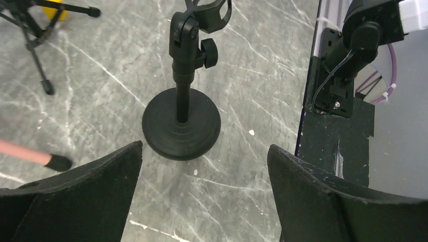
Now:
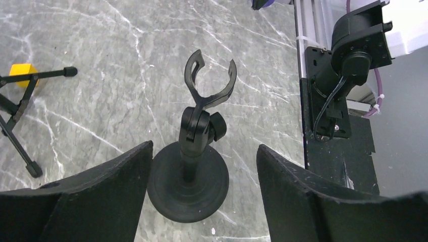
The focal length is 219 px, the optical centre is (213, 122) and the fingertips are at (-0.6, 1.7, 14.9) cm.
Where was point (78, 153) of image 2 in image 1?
[88, 82]
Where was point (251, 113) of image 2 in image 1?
[254, 77]
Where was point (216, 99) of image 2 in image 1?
[207, 9]
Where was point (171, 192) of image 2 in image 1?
[163, 127]
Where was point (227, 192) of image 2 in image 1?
[216, 140]
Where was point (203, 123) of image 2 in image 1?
[189, 27]
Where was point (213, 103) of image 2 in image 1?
[203, 13]
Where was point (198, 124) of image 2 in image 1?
[184, 25]
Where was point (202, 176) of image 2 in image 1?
[194, 120]
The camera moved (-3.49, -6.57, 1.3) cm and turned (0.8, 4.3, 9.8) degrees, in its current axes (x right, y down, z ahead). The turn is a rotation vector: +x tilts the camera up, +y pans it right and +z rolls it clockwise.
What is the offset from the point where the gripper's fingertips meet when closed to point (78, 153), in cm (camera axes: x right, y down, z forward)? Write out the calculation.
Same point in image 1: (88, 82)
Lens distortion: small
Corrected for the turn = (88, 82) rotated by (-0.8, -4.3, -9.8) degrees = (60, 108)
Parallax in y = 108 - 153 = -45 px
Pixels from centre = 108 - 122 = -14 px
Depth = (focal length * move down - pixels from centre * move ahead) / parallax = (219 * (-6.57) - (-14) * 1.3) / (-45) = (-1438.83 - (-18.2)) / (-45) = -1420.63 / (-45) = 31.6 cm
Right of the camera ≈ -19.7 cm
Down from the camera ≈ 4.6 cm
Offset = (right, down, depth) - fingertips = (-19.7, 4.6, 31.6) - (-0.6, 1.7, 14.9) = (-19.1, 2.9, 16.7) cm
Between the fingers? no
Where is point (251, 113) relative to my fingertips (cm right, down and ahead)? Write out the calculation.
Same point in image 1: (254, 77)
Lens distortion: small
Corrected for the turn = (254, 77) rotated by (-0.8, -4.3, -9.8) degrees = (229, 76)
Parallax in y = 76 - 113 = -37 px
Pixels from centre = 76 - 122 = -46 px
Depth = (focal length * move down - pixels from centre * move ahead) / parallax = (219 * (-6.57) - (-46) * 1.3) / (-37) = (-1438.83 - (-59.8)) / (-37) = -1379.03 / (-37) = 37.3 cm
Right of the camera = (x - centre x) * depth / focal length = (251 - 213) * 37.3 / 219 = 6.5 cm
Down from the camera = (y - centre y) * depth / focal length = (113 - 122) * 37.3 / 219 = -1.5 cm
Offset = (right, down, depth) - fingertips = (6.5, -1.5, 37.3) - (-0.6, 1.7, 14.9) = (7.1, -3.2, 22.4) cm
Between the fingers? no
